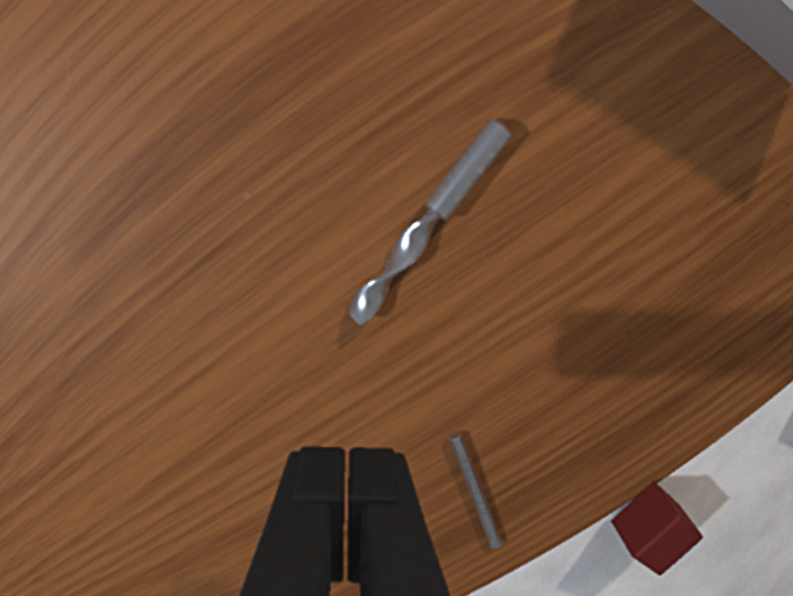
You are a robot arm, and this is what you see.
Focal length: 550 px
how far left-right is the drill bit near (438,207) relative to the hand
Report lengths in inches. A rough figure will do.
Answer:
1 right
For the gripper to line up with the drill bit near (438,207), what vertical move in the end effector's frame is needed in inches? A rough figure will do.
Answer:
2 up
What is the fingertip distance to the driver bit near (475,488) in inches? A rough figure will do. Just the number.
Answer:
4
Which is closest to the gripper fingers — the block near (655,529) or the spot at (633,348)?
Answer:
spot at (633,348)
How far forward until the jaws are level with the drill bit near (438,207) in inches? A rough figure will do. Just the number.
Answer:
3
